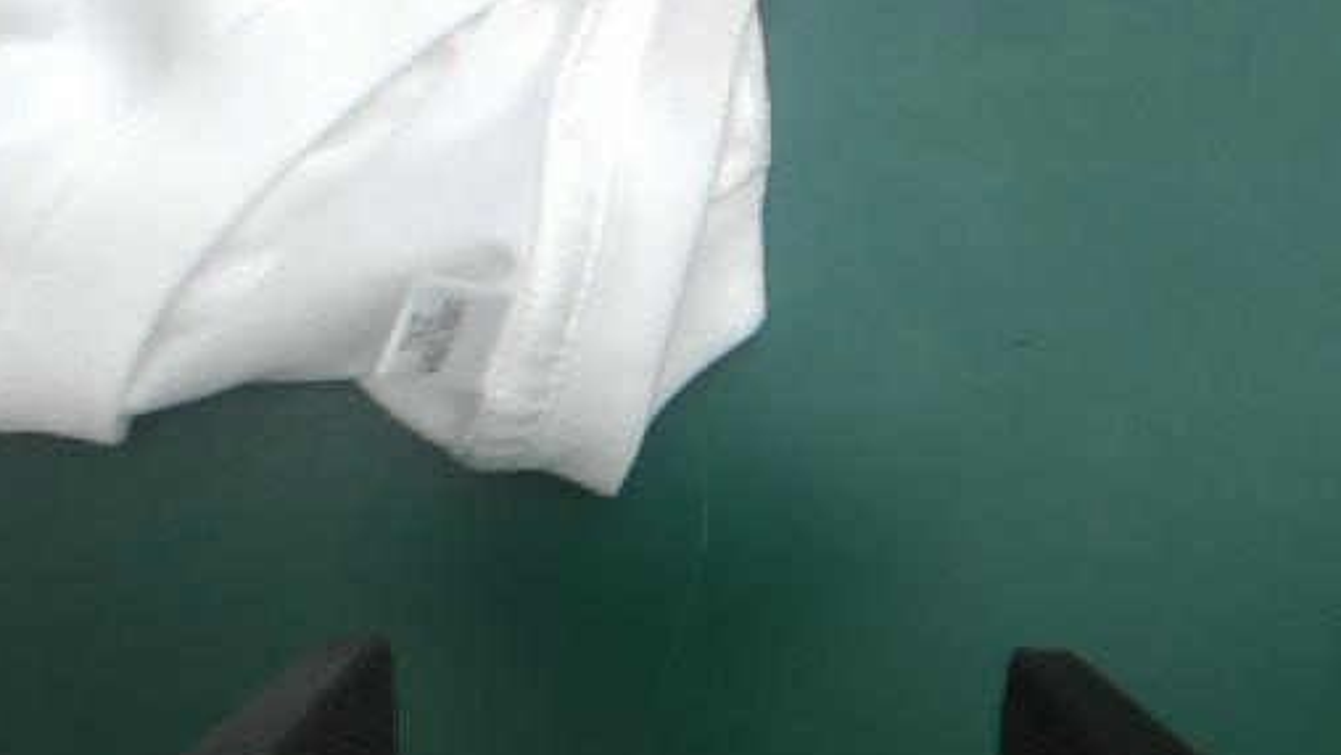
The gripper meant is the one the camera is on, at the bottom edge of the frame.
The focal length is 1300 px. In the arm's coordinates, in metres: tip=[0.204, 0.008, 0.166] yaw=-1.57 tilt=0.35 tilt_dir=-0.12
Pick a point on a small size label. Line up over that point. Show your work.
Small size label: at (442, 339)
Spot straight below the gripper: (666, 580)
Error right in the image: about -0.033 m
Error up in the image: about 0.038 m
Image right, in the arm's axes = (cos(yaw), sin(yaw)) = (cos(-1.57), sin(-1.57)) = (0.001, -1.000)
Image up, in the arm's axes = (-sin(yaw), cos(yaw)) = (1.000, 0.001)
Move = error right * image right + error up * image up = -0.033 * (0.001, -1.000) + 0.038 * (1.000, 0.001) = (0.038, 0.033) m
New position = tip + move = (0.204, 0.008) + (0.038, 0.033) = (0.242, 0.041) m
Length of the move = sqrt(0.038^2 + 0.033^2) = 0.050 m
Lined up to begin with (within 0.02 m)? 0.050 >= 0.02, so no
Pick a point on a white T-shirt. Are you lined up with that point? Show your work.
White T-shirt: at (389, 106)
Spot straight below the gripper: (666, 580)
Error right in the image: about -0.045 m
Error up in the image: about 0.075 m
Image right, in the arm's axes = (cos(yaw), sin(yaw)) = (cos(-1.57), sin(-1.57)) = (0.001, -1.000)
Image up, in the arm's axes = (-sin(yaw), cos(yaw)) = (1.000, 0.001)
Move = error right * image right + error up * image up = -0.045 * (0.001, -1.000) + 0.075 * (1.000, 0.001) = (0.075, 0.045) m
New position = tip + move = (0.204, 0.008) + (0.075, 0.045) = (0.279, 0.053) m
Length of the move = sqrt(0.075^2 + 0.045^2) = 0.087 m
Lined up (within 0.02 m)? 0.087 >= 0.02, so no
